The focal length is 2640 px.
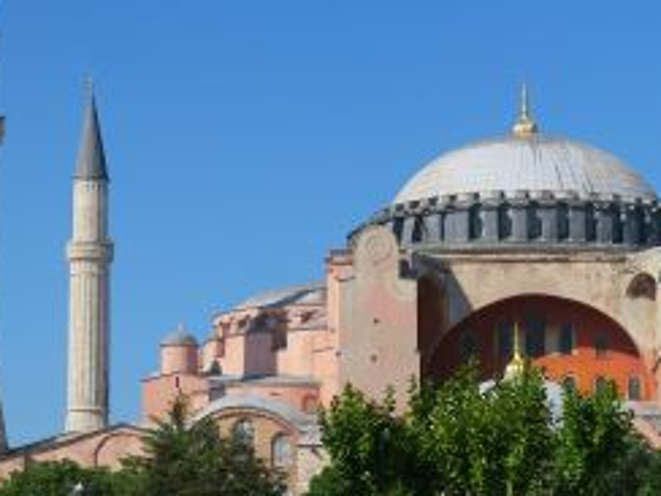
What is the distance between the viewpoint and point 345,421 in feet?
74.2

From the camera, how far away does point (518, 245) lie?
68825mm

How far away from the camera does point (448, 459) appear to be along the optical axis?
74.1 ft

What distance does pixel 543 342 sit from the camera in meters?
69.0

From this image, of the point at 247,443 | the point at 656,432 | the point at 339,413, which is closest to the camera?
the point at 339,413

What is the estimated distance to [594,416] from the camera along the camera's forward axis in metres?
22.5

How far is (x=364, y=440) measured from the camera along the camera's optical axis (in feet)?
74.3

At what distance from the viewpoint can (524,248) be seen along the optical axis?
68628 millimetres

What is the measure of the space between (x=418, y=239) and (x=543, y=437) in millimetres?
49276

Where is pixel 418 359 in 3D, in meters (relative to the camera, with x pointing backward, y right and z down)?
(-65.82, 2.19, 2.77)

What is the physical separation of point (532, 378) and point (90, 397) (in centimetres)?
5577

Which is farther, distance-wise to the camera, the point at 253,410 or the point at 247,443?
the point at 253,410

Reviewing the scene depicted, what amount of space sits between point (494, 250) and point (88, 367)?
15.1 m

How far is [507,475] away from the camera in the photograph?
22370 millimetres

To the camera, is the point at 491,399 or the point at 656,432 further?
the point at 656,432

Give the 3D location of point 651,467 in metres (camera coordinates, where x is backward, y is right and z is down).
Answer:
(-54.14, 6.61, 4.53)

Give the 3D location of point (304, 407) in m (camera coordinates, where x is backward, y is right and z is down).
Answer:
(-73.04, -0.71, 4.41)

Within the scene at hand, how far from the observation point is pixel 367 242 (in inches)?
2602

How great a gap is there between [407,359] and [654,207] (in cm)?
1104

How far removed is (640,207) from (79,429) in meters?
17.5

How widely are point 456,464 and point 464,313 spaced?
45.2 m

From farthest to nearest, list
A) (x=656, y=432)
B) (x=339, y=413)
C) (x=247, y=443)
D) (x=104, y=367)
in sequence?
(x=104, y=367)
(x=656, y=432)
(x=247, y=443)
(x=339, y=413)
